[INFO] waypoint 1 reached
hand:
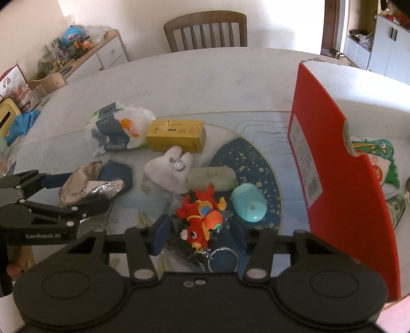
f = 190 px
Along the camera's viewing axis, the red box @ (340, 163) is eleven centimetres out.
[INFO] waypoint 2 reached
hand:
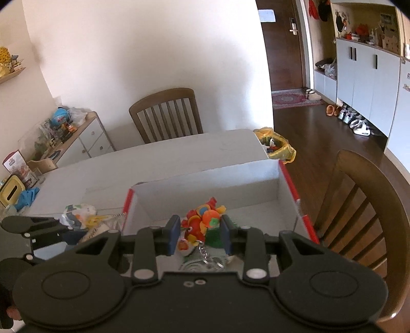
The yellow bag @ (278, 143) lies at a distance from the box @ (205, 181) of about one hundred eleven centimetres.
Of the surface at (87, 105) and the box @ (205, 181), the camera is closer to the box @ (205, 181).
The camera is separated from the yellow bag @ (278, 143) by one hundred twenty-eight centimetres.
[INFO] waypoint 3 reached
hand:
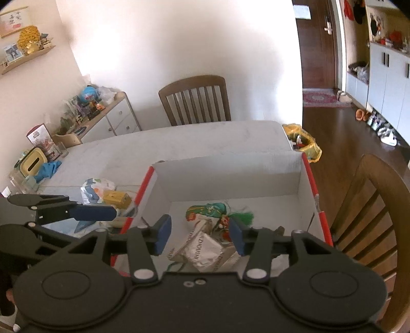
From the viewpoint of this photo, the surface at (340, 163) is one hundred thirty-one centimetres away.
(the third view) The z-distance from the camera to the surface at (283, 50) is ninety-three centimetres.
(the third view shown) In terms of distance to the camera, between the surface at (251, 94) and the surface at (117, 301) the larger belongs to the surface at (251, 94).
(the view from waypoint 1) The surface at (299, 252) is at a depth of seven centimetres.
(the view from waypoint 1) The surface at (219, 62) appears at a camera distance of thirty-eight centimetres.
